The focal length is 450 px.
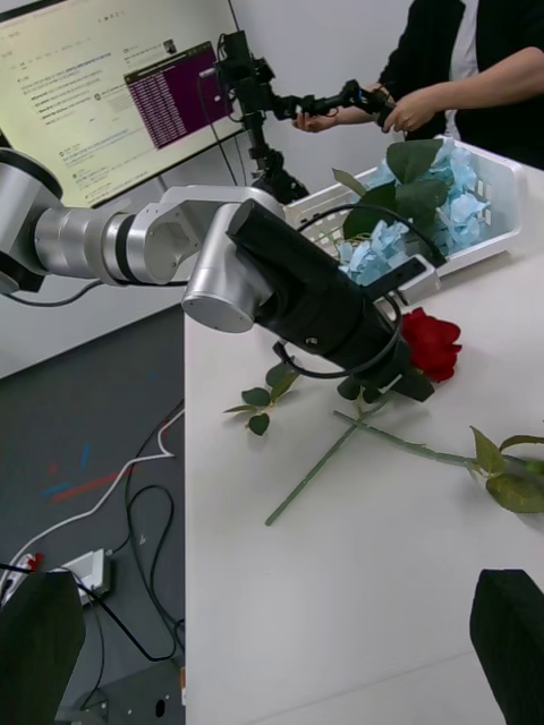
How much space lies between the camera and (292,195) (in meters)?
1.078

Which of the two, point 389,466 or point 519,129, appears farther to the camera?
point 519,129

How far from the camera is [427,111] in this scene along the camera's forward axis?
41.37 inches

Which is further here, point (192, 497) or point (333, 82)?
point (333, 82)

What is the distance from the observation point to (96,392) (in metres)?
2.308

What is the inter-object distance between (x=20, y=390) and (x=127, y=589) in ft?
5.690

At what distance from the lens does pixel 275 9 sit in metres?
1.962

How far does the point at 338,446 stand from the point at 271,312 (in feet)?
0.631

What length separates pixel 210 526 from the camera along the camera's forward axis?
1.619ft

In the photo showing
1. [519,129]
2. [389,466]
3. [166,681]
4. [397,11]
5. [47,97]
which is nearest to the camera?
[389,466]

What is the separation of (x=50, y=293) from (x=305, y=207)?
212.8 cm

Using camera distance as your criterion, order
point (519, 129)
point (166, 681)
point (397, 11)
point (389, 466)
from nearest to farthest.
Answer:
1. point (389, 466)
2. point (166, 681)
3. point (519, 129)
4. point (397, 11)

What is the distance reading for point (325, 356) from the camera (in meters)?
0.462

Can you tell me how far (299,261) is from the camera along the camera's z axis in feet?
1.229

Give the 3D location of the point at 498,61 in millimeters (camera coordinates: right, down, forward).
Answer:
(537, -702, 1021)

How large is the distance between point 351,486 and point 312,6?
91.11 inches

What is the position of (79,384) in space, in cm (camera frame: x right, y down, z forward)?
(-102.3, 11.2, 243.9)

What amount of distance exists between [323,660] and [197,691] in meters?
0.112

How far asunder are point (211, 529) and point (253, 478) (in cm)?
7.3

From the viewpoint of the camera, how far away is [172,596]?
4.206 ft

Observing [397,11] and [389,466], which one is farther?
[397,11]

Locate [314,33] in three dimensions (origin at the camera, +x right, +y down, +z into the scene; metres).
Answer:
(0.224, -1.538, 2.046)

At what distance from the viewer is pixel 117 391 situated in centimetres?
225.0
